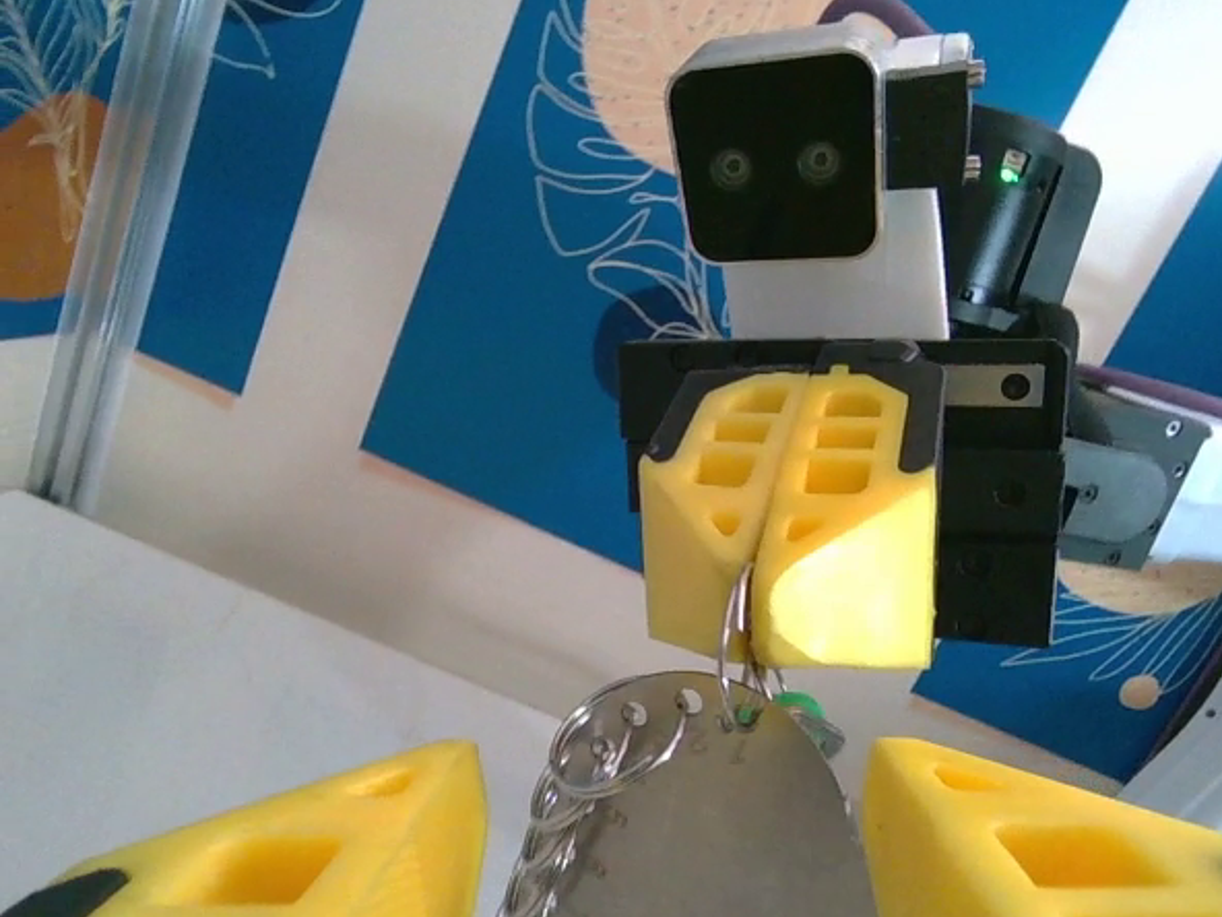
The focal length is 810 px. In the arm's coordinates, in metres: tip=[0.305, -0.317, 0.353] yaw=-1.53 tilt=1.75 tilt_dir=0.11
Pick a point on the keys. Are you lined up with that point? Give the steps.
Keys: at (702, 810)
Spot straight below the gripper: below the picture
Gap right in the picture ≈ 0.011 m
Gap up in the picture ≈ 0.021 m
Picture right, in the arm's axes = (cos(yaw), sin(yaw)) = (cos(-1.53), sin(-1.53)) = (0.041, -0.999)
Picture up, in the arm's axes = (-sin(yaw), cos(yaw)) = (0.999, 0.041)
Move = gap right × picture right + gap up × picture up = 0.011 × (0.041, -0.999) + 0.021 × (0.999, 0.041) = (0.021, -0.010) m
Target = tip + move = (0.305, -0.317) + (0.021, -0.010) = (0.326, -0.327) m
Distance to move = √(0.021² + (-0.010)²) = 0.023 m
Lined up (within 0.02 m)? 0.023 ≥ 0.02, so no
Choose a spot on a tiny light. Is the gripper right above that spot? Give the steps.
Tiny light: at (1006, 174)
Spot straight below the gripper: below the picture
Gap right in the picture ≈ 0.058 m
Gap up in the picture ≈ 0.163 m
Picture right, in the arm's axes = (cos(yaw), sin(yaw)) = (cos(-1.53), sin(-1.53)) = (0.041, -0.999)
Picture up, in the arm's axes = (-sin(yaw), cos(yaw)) = (0.999, 0.041)
Move = gap right × picture right + gap up × picture up = 0.058 × (0.041, -0.999) + 0.163 × (0.999, 0.041) = (0.165, -0.051) m
Target = tip + move = (0.305, -0.317) + (0.165, -0.051) = (0.470, -0.368) m
Distance to move = √(0.165² + (-0.051)²) = 0.173 m
Lined up (within 0.02 m)? 0.173 ≥ 0.02, so no
